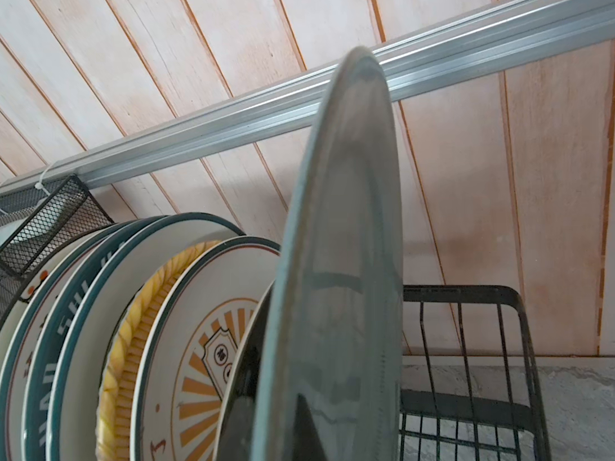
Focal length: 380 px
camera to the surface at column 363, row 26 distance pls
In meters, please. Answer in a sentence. It's roughly 0.28 m from the lens.
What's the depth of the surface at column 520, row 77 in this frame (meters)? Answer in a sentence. The camera is 0.29 m from the surface at column 520, row 77.
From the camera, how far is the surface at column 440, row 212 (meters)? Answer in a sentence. I'd estimate 0.39 m.
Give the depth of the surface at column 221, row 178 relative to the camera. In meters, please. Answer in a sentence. I'd estimate 0.41 m.
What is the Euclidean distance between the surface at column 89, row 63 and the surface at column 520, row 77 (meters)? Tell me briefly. 0.38 m or so.
